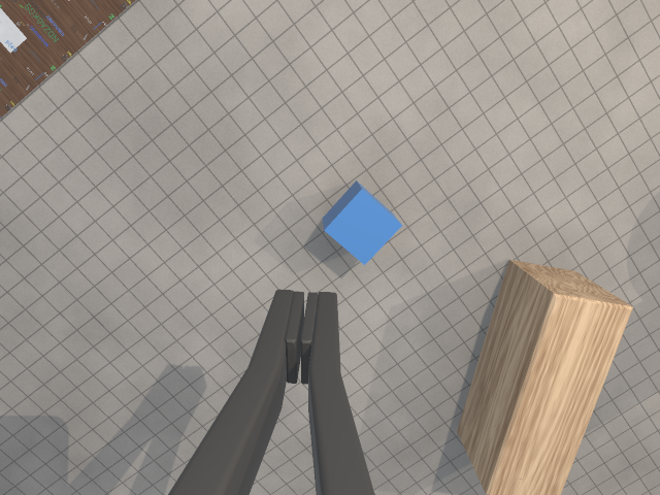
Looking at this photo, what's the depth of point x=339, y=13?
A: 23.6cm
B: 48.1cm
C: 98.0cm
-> A
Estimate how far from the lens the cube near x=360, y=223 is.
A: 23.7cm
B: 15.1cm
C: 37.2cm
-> A
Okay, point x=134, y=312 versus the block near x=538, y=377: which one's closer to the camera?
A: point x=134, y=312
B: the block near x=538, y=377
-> B
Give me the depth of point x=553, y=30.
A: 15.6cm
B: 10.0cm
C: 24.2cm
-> C
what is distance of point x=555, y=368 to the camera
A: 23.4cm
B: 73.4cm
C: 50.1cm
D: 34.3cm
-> A
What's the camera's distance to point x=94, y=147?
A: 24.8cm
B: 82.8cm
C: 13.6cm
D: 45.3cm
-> A
